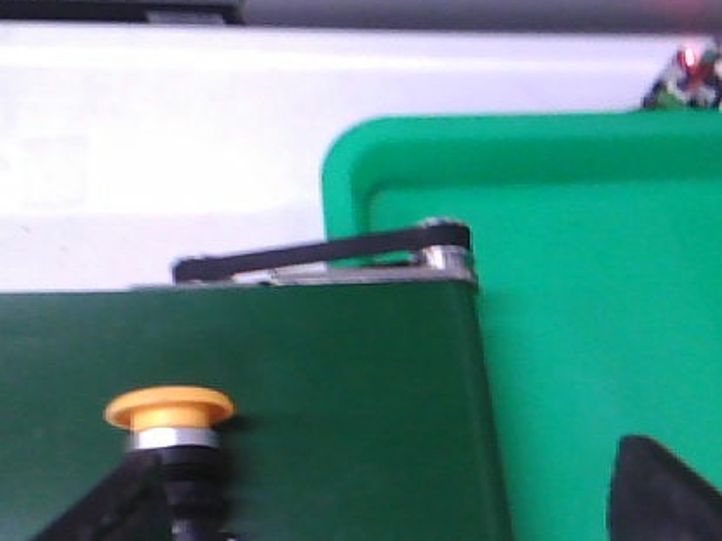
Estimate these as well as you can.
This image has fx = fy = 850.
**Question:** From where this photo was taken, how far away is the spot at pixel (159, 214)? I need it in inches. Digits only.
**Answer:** 15.4

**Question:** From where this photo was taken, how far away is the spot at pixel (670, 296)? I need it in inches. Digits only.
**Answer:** 15.9

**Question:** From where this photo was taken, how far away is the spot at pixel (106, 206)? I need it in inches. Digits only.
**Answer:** 15.3

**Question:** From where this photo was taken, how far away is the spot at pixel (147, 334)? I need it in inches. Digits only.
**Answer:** 11.6

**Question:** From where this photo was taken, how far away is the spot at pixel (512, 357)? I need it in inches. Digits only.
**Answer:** 15.0

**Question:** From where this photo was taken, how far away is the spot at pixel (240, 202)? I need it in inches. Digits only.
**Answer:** 15.7

